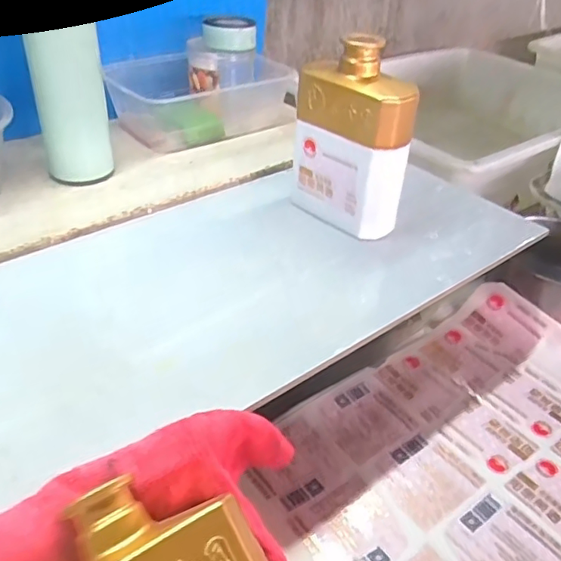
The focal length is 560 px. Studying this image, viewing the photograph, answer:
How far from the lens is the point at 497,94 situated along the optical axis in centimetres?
106.1

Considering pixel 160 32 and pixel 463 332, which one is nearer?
pixel 463 332

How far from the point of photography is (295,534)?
1.350 feet

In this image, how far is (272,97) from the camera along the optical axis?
74.2 cm

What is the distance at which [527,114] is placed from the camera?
1.017 m

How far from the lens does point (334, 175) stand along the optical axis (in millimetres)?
517

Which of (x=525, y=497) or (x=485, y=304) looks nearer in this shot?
(x=525, y=497)

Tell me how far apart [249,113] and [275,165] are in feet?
0.484

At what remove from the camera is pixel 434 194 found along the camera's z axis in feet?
1.982

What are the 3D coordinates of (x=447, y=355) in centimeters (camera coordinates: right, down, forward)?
(17.2, 7.7, 57.9)

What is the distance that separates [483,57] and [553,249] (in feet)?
1.847

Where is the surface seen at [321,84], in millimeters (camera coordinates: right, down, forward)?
(36, -170, 488)

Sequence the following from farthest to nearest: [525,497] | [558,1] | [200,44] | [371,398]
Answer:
1. [558,1]
2. [200,44]
3. [371,398]
4. [525,497]

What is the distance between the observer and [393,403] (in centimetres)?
52.2

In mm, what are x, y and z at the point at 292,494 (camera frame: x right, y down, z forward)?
(10, 167, 440)

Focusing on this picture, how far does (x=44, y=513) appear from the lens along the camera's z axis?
265 mm

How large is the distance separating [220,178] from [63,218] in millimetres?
166

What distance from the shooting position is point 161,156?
62.7 centimetres

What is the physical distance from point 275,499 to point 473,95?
3.055 ft

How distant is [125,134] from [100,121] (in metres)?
0.112

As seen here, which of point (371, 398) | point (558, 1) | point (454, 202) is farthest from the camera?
point (558, 1)

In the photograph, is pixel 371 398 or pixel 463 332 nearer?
pixel 371 398

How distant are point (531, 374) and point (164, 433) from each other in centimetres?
40.5
